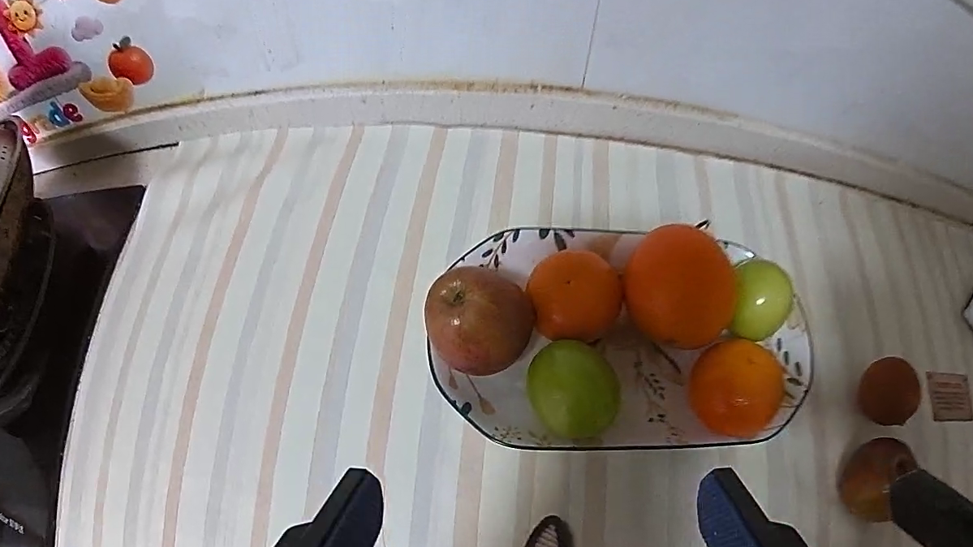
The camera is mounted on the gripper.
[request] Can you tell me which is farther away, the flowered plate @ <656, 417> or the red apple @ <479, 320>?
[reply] the flowered plate
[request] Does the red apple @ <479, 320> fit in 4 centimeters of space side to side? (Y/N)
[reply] N
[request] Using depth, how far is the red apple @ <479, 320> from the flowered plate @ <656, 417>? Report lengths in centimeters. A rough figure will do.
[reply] roughly 14 centimeters
